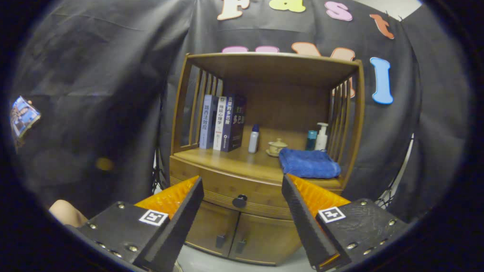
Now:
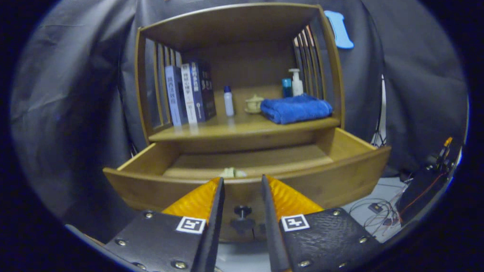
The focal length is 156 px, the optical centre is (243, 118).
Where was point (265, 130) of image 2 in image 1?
[270, 179]
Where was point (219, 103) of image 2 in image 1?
[245, 137]
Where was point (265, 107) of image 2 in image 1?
[282, 156]
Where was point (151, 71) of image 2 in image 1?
[192, 91]
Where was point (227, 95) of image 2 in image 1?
[254, 134]
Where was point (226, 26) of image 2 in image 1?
[269, 69]
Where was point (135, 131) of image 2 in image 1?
[165, 139]
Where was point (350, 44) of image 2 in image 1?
[390, 98]
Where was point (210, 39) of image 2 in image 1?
[253, 76]
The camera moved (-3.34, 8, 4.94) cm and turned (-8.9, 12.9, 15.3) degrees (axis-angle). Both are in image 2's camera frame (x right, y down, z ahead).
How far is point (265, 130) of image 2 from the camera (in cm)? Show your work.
In image 1: (270, 179)
Lens distortion: too large to triangulate
Depth by eye ≈ 36.9 cm
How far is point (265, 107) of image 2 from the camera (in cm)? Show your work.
In image 1: (282, 156)
Lens distortion: too large to triangulate
Depth by eye ≈ 49.4 cm
